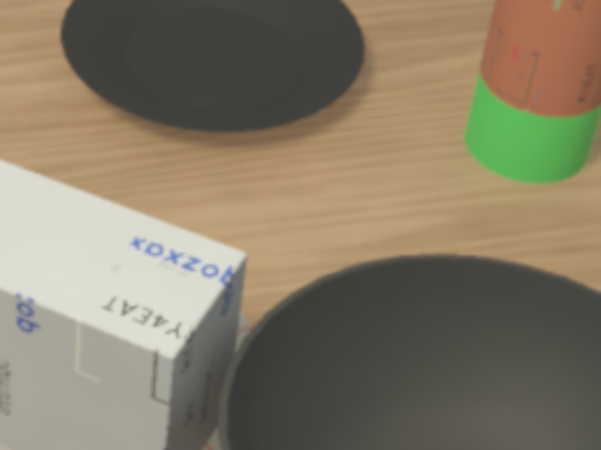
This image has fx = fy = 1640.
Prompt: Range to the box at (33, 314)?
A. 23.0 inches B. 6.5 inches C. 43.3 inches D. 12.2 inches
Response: A

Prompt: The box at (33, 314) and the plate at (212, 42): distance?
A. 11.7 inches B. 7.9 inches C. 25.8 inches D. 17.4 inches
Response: A

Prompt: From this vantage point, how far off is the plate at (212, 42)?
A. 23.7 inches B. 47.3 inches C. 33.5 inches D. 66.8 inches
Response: C

